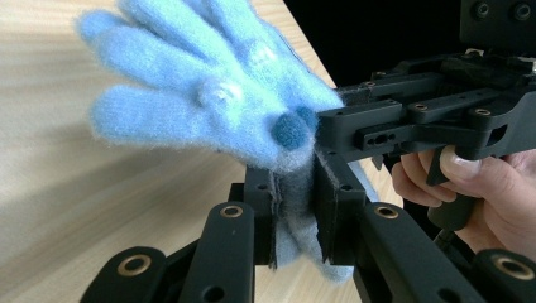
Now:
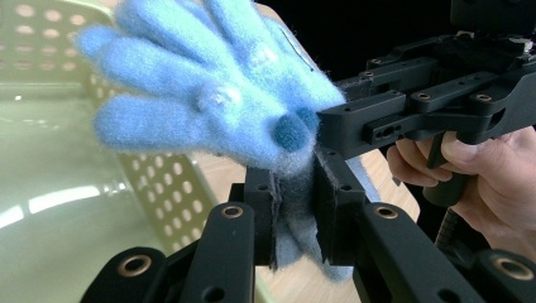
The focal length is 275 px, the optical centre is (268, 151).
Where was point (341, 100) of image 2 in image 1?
moved
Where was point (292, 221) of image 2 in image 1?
moved
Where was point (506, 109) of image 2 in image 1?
moved
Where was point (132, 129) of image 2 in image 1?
moved
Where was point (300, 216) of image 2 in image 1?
moved
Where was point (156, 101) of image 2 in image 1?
moved
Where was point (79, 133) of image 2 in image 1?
out of view
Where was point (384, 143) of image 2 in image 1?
moved
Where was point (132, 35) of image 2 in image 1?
moved
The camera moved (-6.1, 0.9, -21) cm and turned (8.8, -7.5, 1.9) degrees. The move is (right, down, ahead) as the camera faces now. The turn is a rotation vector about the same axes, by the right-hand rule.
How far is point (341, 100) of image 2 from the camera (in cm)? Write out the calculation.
Same point in image 1: it moved, so can't triangulate
Depth ≈ 12.5 cm
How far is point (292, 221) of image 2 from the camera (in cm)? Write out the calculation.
Same point in image 1: it moved, so can't triangulate
Depth ≈ 8.4 cm
